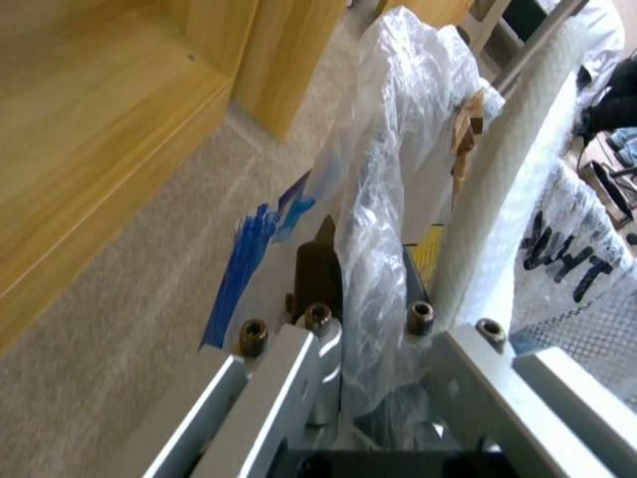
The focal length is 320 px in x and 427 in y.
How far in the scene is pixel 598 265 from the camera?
187 millimetres

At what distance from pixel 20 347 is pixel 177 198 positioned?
0.261 m

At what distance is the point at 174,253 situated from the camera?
520 mm

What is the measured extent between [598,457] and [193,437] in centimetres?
8.3

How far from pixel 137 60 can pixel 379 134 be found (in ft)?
1.830

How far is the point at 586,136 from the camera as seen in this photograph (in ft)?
6.561

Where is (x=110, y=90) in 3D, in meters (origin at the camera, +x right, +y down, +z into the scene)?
(-0.307, -0.169, 0.479)

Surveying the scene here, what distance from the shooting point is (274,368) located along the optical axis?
7.9 cm

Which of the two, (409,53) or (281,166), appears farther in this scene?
(281,166)

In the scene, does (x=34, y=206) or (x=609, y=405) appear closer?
(x=609, y=405)

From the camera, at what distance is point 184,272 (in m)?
0.515

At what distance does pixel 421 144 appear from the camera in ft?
0.473

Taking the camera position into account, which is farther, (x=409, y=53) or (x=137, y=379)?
(x=137, y=379)

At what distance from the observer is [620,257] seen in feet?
0.594

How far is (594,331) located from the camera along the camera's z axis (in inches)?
7.75

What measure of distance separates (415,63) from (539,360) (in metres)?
0.098

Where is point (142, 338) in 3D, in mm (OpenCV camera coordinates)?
(-240, 101, 446)

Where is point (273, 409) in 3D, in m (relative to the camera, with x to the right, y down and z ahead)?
(-0.009, 0.027, 0.069)

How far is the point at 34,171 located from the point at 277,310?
0.419 meters

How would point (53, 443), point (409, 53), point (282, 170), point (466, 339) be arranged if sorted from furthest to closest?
1. point (282, 170)
2. point (53, 443)
3. point (409, 53)
4. point (466, 339)

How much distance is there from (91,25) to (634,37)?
3.117 metres

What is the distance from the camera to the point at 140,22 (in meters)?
0.571

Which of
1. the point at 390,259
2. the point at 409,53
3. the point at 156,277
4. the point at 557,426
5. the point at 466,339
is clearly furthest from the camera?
the point at 156,277
